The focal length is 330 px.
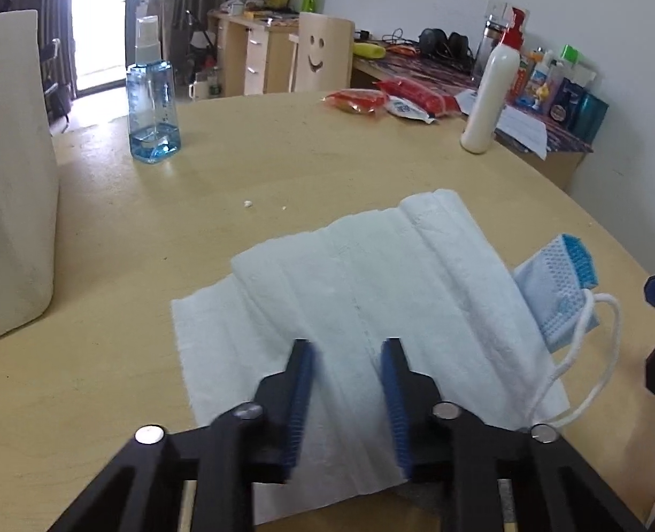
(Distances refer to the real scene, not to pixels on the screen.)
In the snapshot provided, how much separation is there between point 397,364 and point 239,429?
53mm

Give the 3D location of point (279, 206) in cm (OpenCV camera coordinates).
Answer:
(-3.4, -4.2, 22.7)

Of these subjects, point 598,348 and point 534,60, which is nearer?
point 598,348

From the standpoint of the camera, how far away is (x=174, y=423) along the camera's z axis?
0.12m

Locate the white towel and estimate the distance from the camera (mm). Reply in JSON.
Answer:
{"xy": [370, 298], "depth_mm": 129}

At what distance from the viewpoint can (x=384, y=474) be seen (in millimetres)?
97

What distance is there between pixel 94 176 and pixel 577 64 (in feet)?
3.79

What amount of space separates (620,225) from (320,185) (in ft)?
3.19

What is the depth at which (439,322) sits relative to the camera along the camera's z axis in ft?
0.39

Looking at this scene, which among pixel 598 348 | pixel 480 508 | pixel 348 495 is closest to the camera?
pixel 480 508

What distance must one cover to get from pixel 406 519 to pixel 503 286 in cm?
10.4

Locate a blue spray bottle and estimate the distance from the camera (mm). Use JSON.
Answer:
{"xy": [152, 106], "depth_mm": 222}

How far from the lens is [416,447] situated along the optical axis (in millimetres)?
67

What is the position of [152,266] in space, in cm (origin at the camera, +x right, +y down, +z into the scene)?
(-10.2, 0.0, 17.3)

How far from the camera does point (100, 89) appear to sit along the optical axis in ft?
7.96

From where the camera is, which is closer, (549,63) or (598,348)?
(598,348)

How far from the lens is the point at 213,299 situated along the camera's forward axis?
0.497ft

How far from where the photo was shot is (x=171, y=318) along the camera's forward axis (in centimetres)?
15.3

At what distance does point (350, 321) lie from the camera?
124mm

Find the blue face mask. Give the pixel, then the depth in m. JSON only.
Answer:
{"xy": [560, 290], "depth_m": 0.095}
